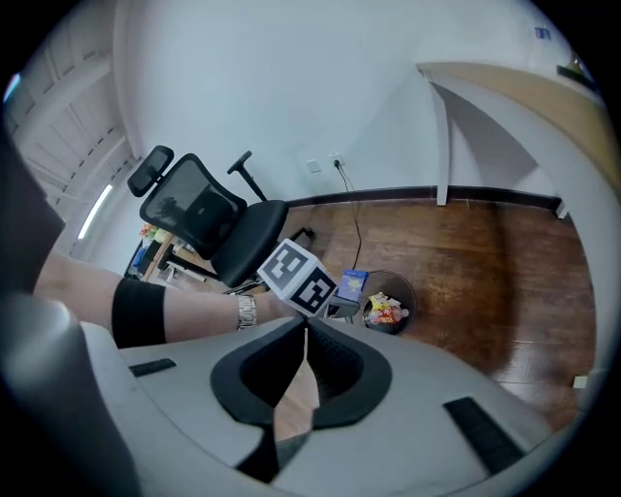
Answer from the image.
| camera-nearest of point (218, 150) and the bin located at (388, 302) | the bin located at (388, 302) |
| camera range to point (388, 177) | 79.7 cm |
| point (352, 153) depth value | 76.6 cm |
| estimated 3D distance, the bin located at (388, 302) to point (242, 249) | 72.1 cm |
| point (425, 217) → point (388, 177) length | 33.7 cm |
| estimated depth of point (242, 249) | 68.6 cm |
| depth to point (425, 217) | 72.7 cm |
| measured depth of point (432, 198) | 75.1 cm |
